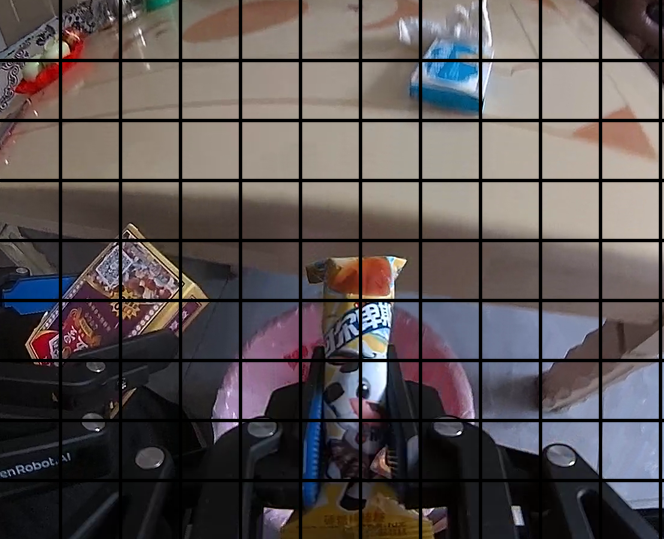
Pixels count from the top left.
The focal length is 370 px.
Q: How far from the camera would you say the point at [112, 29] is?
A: 63.5 cm
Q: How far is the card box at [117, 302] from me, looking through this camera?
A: 14.8 cm
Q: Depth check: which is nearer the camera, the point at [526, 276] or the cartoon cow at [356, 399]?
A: The cartoon cow at [356, 399]
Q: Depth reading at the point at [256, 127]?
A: 28.7 cm
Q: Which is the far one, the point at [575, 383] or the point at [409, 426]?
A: The point at [575, 383]
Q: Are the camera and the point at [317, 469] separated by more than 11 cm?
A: Nope
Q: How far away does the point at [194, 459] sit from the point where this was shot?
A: 7.1 cm
